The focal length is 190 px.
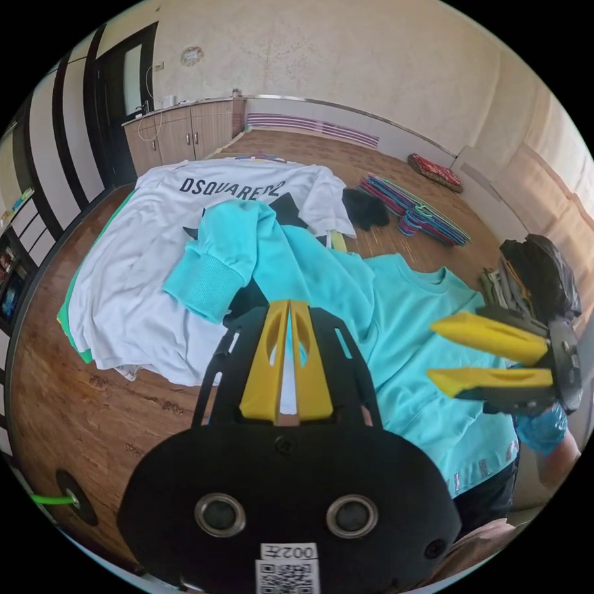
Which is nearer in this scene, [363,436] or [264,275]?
[363,436]

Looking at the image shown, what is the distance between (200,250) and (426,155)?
2539 mm

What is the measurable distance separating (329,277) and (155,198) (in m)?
0.475

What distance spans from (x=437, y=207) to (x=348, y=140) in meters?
1.222

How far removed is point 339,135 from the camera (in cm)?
142.5

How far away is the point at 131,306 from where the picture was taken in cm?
21.1

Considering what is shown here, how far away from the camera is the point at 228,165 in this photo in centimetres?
47.5

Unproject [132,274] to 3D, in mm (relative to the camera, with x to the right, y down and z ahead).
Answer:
(-282, -39, 241)

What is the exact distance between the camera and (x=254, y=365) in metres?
0.076

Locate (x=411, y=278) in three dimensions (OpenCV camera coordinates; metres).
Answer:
(0.284, -0.046, 0.411)

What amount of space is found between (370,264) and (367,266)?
0.242 feet

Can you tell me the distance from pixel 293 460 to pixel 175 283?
251mm

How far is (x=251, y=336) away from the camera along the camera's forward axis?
0.296 feet

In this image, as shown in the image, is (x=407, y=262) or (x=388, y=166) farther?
(x=388, y=166)

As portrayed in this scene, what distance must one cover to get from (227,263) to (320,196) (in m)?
0.303

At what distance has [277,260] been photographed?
0.853 feet

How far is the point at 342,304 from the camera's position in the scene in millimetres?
280

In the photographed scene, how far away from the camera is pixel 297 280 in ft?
0.840

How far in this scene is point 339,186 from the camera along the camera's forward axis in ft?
1.533

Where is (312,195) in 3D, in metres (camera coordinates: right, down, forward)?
(0.036, -0.235, 0.395)

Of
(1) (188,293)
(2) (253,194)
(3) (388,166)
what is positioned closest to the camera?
(1) (188,293)

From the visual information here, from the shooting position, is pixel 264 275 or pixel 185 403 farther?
pixel 185 403

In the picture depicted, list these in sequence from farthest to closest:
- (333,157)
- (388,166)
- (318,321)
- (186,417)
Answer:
1. (388,166)
2. (333,157)
3. (186,417)
4. (318,321)
